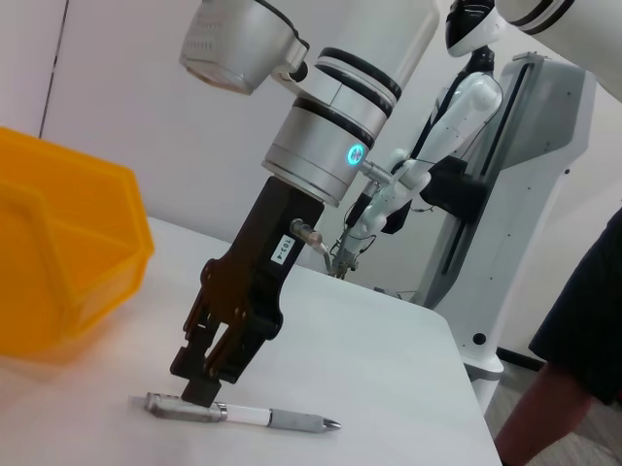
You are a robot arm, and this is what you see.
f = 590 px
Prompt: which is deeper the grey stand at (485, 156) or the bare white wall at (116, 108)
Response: The grey stand.

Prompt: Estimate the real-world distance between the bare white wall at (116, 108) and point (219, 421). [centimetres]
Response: Around 54 cm.

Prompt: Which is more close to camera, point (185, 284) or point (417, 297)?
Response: Point (185, 284).

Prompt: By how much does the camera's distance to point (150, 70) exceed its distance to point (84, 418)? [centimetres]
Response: Around 42 cm.

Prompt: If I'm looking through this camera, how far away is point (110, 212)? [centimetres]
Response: Around 48 cm.

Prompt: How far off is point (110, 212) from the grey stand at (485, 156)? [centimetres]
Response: Around 171 cm.

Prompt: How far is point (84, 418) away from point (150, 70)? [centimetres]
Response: Around 54 cm.

